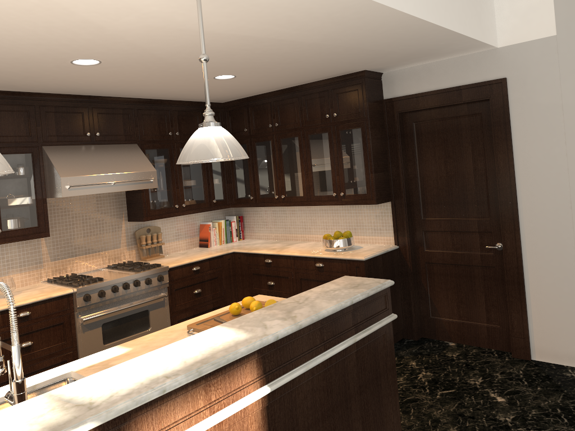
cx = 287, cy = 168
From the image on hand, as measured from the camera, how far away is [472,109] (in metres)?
4.35

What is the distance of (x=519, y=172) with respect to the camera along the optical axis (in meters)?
4.06

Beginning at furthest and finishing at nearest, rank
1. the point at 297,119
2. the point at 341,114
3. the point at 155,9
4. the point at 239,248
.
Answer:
1. the point at 239,248
2. the point at 297,119
3. the point at 341,114
4. the point at 155,9

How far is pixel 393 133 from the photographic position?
477 cm

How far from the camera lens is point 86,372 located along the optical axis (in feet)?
7.35

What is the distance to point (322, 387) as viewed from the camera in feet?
7.29

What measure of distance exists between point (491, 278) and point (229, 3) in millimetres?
3328

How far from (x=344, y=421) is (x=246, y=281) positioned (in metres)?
3.12

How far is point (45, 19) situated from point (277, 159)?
319 cm

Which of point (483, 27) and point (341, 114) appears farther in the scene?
point (341, 114)

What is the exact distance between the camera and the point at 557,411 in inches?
128

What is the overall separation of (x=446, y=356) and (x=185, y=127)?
3471 millimetres

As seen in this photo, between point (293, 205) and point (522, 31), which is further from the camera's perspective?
point (293, 205)

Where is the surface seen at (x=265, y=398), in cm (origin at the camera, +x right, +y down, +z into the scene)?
(-8, 90, 194)

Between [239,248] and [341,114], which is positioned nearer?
[341,114]

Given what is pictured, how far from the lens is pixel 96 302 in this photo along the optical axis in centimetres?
421

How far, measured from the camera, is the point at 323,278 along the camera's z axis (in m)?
4.68

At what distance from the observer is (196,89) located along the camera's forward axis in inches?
190

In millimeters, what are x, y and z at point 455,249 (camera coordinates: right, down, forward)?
(1538, 742, 4549)

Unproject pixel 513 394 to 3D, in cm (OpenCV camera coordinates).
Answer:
(161, 161, 353)

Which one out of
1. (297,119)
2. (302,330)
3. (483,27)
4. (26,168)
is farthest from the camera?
(297,119)

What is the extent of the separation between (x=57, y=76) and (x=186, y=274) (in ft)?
7.46

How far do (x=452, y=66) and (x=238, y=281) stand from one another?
3.12m
